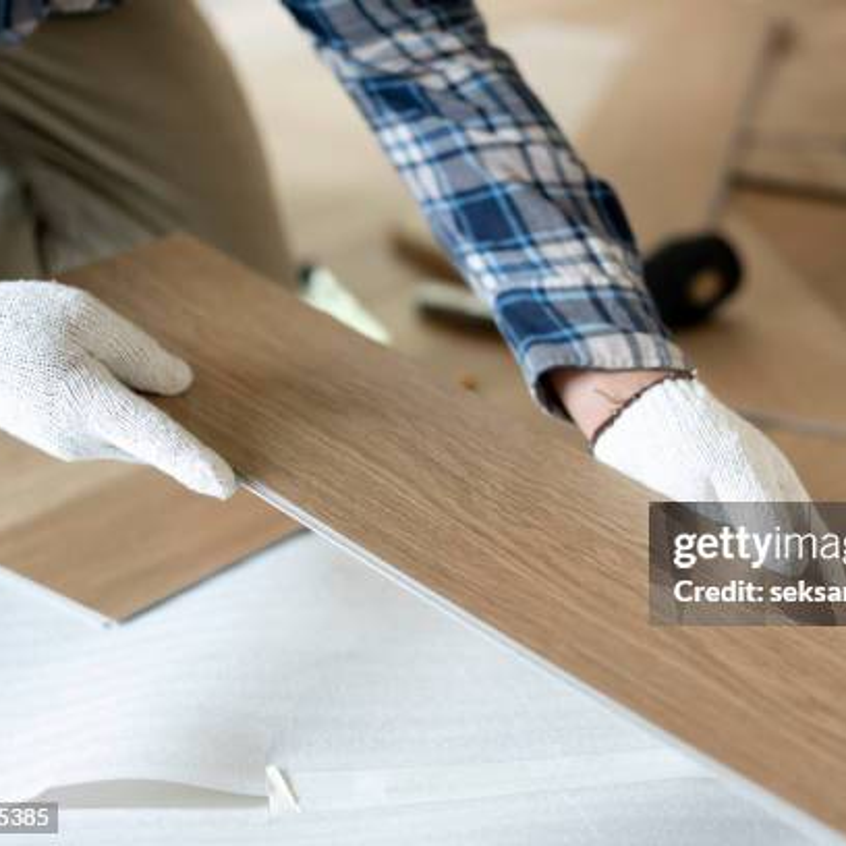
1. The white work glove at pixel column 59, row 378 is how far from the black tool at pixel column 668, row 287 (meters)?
Around 0.649 meters, point to point.
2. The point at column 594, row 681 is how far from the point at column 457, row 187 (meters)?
Around 0.376 meters, point to point.
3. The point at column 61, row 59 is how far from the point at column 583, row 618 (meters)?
Around 0.722 meters, point to point.
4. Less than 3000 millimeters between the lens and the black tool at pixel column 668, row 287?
Yes
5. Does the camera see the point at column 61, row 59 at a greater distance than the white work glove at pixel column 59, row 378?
Yes
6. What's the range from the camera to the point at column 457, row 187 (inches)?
Its depth is about 52.6 inches.
